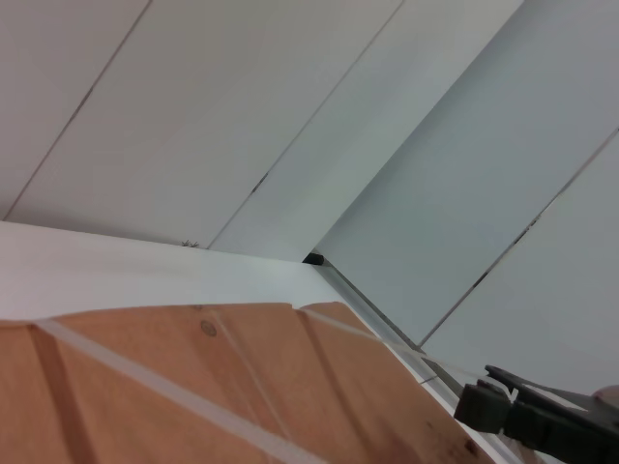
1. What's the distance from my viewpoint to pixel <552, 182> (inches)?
50 in.
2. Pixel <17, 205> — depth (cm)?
76 cm.
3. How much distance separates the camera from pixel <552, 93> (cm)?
131 cm.
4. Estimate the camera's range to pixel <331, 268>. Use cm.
154 cm.
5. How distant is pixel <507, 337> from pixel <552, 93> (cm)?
55 cm.
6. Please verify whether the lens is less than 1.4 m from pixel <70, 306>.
Yes.
